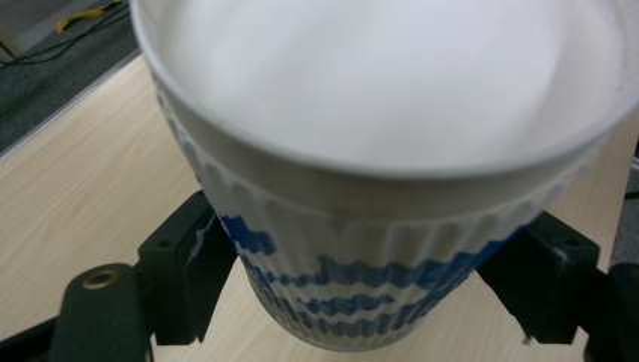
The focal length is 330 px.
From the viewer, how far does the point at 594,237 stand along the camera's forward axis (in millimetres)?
350

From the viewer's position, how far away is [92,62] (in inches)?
48.64

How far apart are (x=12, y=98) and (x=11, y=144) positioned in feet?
0.66

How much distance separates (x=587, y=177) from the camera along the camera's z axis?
15.18 inches

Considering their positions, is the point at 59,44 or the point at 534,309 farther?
the point at 59,44

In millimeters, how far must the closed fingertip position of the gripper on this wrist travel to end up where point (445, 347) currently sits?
254

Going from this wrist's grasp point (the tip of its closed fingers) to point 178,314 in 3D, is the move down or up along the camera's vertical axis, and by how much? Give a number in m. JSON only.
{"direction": "down", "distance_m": 0.019}

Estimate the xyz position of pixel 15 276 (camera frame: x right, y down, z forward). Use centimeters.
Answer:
(-28.6, 9.0, 30.6)

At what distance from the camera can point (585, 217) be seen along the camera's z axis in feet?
1.18

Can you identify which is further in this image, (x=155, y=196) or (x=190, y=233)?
(x=155, y=196)

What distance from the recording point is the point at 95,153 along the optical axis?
37.0cm

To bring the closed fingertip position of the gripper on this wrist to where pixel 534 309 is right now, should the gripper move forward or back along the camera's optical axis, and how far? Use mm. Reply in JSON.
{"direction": "back", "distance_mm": 48}

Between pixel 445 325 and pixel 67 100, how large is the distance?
1.39 meters

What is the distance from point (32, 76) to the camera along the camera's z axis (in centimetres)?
119.7

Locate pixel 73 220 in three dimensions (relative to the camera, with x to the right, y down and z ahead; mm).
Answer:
(-253, 41, 333)

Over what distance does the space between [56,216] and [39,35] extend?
1.42 m

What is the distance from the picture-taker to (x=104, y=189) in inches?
13.78

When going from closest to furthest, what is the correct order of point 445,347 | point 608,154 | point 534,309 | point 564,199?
point 534,309, point 445,347, point 564,199, point 608,154

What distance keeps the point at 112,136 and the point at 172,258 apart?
1.283ft

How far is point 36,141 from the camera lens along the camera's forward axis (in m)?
0.37

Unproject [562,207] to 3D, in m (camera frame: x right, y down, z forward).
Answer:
(0.274, 0.029, 0.365)

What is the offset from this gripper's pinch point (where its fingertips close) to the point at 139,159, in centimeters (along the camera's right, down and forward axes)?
(-21.4, -3.3, 25.6)

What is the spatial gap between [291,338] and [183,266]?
263mm

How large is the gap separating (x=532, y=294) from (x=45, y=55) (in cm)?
168.4

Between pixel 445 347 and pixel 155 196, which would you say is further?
pixel 155 196

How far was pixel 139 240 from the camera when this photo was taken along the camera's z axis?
1.077ft

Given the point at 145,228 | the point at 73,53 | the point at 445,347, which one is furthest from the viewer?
the point at 73,53
